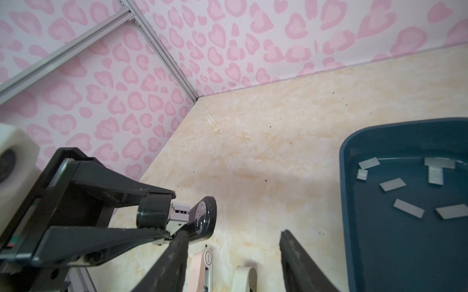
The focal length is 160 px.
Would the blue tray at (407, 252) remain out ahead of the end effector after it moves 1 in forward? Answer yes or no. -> yes
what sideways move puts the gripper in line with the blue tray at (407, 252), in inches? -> right: 8.3 in
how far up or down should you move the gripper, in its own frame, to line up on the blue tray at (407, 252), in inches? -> down: 4.3 in
